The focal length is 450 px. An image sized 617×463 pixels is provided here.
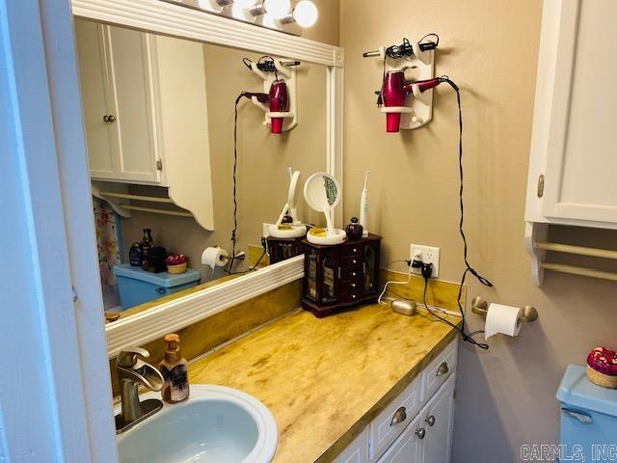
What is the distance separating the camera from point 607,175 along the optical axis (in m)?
1.12

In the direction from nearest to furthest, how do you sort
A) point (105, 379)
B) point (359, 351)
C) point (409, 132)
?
point (105, 379)
point (359, 351)
point (409, 132)

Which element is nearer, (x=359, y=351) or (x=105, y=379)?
(x=105, y=379)

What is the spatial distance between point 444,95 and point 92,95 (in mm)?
1110

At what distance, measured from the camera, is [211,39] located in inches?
50.7

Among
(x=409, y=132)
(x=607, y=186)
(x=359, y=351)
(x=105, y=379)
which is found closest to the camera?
(x=105, y=379)

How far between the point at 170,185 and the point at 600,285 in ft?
4.37

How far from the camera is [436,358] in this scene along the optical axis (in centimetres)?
146

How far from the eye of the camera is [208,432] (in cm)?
110

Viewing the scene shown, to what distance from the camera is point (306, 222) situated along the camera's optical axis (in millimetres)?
1732

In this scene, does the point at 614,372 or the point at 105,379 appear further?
the point at 614,372

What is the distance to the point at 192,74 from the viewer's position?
4.20 ft

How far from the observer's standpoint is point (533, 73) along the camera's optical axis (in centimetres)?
138

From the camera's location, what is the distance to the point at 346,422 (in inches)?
40.1

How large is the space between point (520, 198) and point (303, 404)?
0.96m

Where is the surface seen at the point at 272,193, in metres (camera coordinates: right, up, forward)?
(-0.13, 0.14, 1.63)

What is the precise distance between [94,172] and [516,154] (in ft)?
4.07

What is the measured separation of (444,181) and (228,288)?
84 cm

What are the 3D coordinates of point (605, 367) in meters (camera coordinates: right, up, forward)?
(0.87, -0.40, 1.30)

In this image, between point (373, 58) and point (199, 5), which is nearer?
point (199, 5)

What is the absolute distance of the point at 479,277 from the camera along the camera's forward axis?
1.57 metres

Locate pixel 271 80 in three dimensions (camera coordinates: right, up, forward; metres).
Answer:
(-0.13, 0.53, 1.56)

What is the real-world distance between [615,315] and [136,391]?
1.38 m
